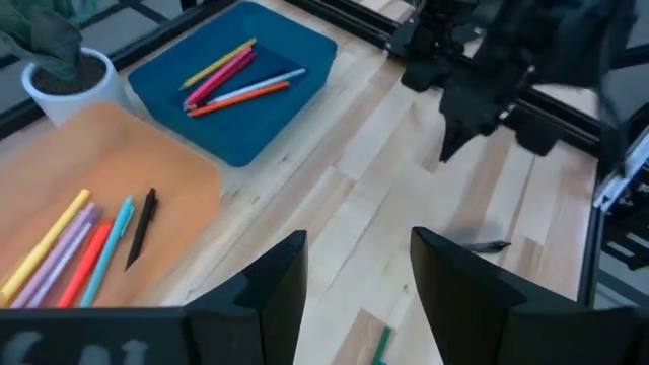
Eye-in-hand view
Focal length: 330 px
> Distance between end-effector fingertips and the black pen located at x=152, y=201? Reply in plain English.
Straight-line range from the fingertips to the black pen located at x=152, y=201: 36.1 cm.
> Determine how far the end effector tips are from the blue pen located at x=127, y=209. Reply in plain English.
Right now, the blue pen located at x=127, y=209 is 36.8 cm from the gripper tips.
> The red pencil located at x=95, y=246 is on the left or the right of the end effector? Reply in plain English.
The lateral correction needed for the red pencil located at x=95, y=246 is to the left.
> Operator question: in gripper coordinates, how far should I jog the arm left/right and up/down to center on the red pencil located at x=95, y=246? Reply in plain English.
The in-plane displacement from the gripper axis to the red pencil located at x=95, y=246 amounts to 26.3 cm left and 12.8 cm down.
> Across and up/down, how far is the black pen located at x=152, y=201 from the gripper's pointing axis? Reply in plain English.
The in-plane displacement from the gripper axis to the black pen located at x=152, y=201 amounts to 22.3 cm left and 9.7 cm down.
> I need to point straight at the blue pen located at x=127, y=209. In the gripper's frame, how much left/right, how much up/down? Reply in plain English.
To line the gripper up with the blue pen located at x=127, y=209 in its own frame, it should move 24.7 cm left and 10.1 cm down.
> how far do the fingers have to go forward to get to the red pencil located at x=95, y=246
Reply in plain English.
Measured along the approach axis, the fingertips are short of the red pencil located at x=95, y=246 by 21.3 cm.
